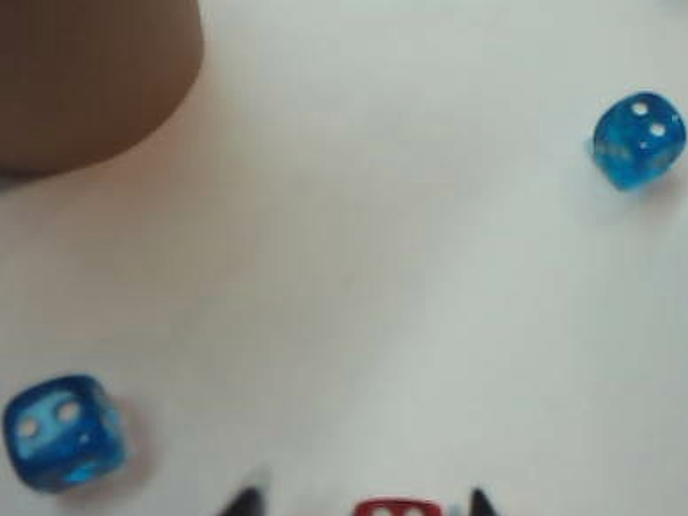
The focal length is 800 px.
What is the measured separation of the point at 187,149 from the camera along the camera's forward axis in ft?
0.468

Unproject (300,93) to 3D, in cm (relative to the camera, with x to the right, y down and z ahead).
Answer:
(-0.8, -3.0, 14.7)

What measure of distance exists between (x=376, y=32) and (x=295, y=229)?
0.147ft

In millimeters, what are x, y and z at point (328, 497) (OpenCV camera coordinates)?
(-2, 33, 116)

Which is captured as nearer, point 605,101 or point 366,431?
point 366,431

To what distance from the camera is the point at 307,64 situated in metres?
0.150

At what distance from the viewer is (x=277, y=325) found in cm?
12.8

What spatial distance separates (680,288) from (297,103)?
0.074m

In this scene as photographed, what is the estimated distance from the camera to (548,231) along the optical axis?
133 millimetres

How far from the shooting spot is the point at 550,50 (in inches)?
5.89

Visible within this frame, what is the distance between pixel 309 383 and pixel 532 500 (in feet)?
0.120

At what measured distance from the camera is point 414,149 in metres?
0.141

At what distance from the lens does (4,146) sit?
0.131 metres

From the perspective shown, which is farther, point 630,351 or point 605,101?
point 605,101

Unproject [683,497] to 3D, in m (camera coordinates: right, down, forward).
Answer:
(0.048, 0.034, 0.113)

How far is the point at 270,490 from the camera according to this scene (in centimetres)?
11.7

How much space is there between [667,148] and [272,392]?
74mm

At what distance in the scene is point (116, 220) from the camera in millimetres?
137

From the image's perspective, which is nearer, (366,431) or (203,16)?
(366,431)

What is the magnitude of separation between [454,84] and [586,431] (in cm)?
6.7
